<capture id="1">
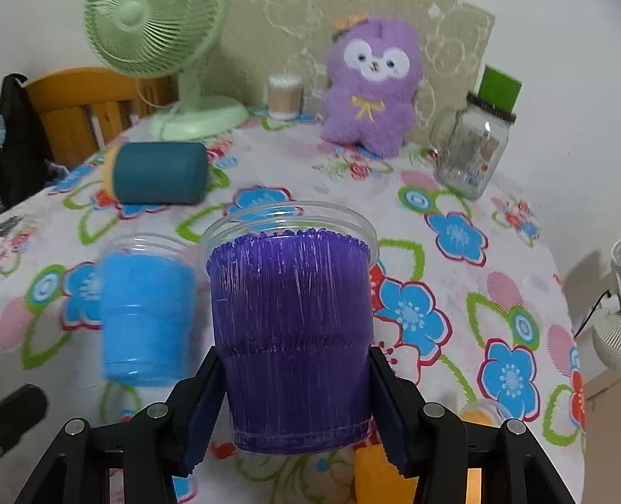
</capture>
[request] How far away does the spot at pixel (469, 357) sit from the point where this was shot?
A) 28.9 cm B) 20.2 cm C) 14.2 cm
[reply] B
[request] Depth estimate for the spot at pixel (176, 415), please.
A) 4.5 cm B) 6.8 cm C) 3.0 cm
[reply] B
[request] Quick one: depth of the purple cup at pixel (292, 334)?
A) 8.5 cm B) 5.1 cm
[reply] A
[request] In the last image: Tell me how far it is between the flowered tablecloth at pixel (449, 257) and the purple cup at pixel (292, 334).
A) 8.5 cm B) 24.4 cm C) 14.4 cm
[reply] B
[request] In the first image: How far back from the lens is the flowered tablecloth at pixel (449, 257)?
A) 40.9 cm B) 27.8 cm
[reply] B
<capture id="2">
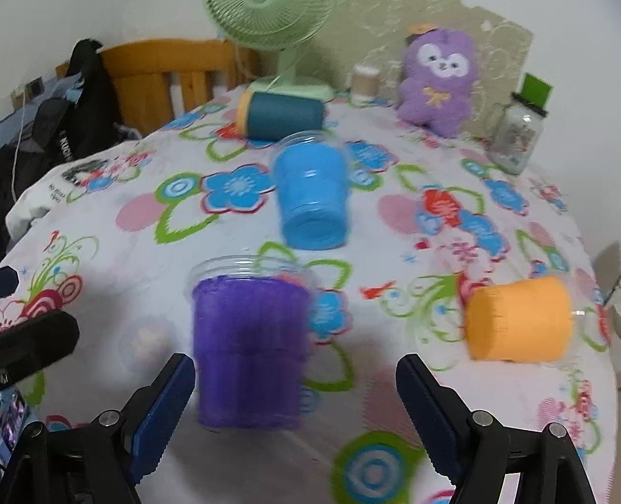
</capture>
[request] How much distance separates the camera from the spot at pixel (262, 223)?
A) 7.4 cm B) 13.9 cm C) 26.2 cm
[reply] C
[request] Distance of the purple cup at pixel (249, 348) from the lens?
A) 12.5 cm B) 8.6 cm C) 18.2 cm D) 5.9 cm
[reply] A
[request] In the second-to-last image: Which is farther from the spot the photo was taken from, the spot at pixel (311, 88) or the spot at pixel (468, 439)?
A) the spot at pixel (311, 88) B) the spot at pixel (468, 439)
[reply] A
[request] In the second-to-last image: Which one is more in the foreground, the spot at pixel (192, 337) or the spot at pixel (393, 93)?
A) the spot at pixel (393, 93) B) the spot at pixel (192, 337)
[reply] B
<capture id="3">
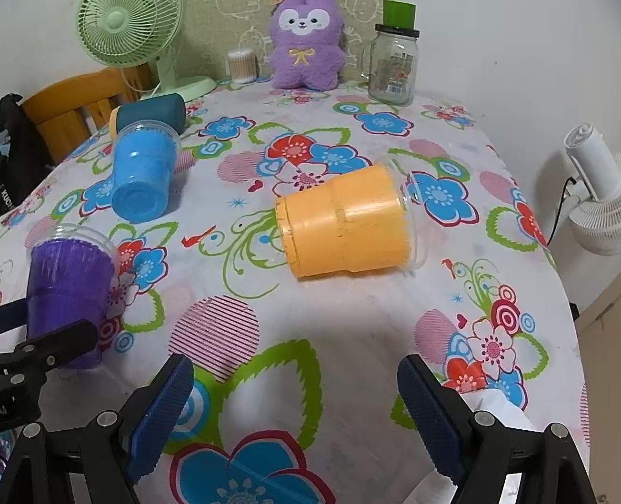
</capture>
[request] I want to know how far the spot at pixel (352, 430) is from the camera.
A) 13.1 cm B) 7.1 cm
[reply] A
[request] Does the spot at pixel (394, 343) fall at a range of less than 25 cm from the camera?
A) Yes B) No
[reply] A
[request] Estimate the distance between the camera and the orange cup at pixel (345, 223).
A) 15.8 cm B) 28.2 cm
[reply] A
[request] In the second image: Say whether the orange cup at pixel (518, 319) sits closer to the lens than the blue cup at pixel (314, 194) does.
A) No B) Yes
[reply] B
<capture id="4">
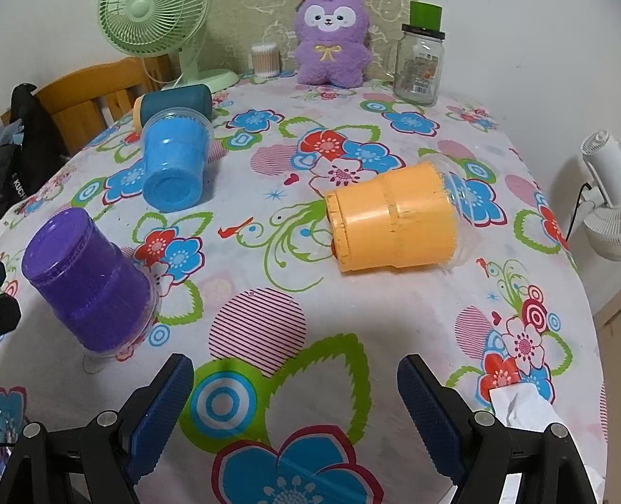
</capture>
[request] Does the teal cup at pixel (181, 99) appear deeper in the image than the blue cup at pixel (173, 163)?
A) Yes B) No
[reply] A
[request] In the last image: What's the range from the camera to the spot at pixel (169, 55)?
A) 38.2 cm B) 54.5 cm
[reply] B
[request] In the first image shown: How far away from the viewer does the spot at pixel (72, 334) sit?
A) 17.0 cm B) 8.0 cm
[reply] A
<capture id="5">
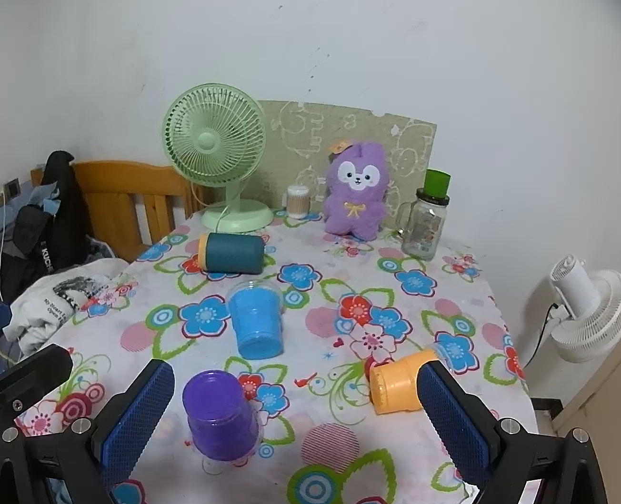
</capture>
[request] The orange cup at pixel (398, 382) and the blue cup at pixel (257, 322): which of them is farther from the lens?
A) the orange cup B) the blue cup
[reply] B
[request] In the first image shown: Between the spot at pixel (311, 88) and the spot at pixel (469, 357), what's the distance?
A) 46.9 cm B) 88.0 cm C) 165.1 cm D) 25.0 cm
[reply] A
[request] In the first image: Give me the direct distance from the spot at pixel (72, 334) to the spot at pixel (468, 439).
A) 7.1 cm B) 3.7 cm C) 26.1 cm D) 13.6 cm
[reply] C
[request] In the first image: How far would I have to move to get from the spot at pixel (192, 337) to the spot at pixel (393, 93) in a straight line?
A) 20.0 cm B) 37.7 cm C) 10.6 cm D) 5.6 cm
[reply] B
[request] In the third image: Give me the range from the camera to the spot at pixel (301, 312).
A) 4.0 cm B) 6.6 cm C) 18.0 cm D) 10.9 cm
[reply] C
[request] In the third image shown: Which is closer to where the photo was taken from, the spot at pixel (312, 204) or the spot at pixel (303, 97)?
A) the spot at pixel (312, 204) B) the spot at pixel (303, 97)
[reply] A
